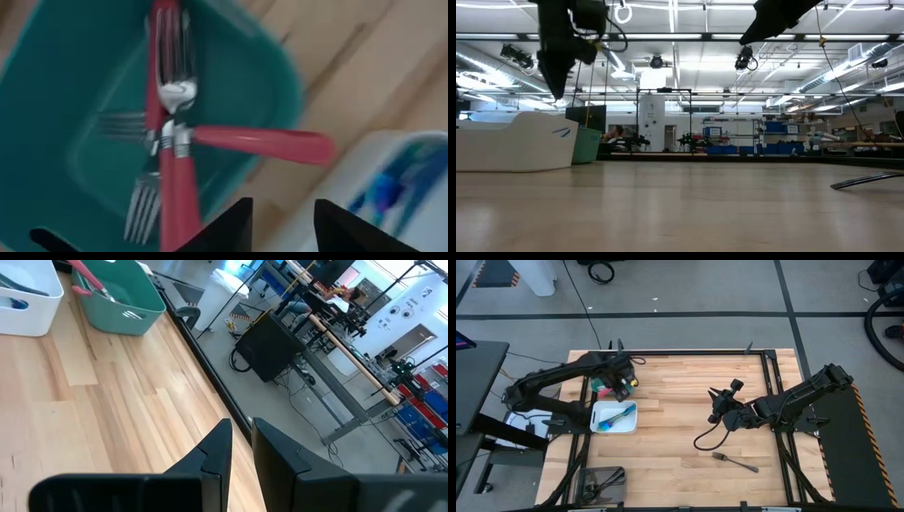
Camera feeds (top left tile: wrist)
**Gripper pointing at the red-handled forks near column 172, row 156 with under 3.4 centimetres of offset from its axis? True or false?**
false

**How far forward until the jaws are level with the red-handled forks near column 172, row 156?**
103 millimetres more.

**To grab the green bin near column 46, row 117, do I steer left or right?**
Should be left.

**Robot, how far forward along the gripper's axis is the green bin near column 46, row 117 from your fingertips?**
Still 102 millimetres.

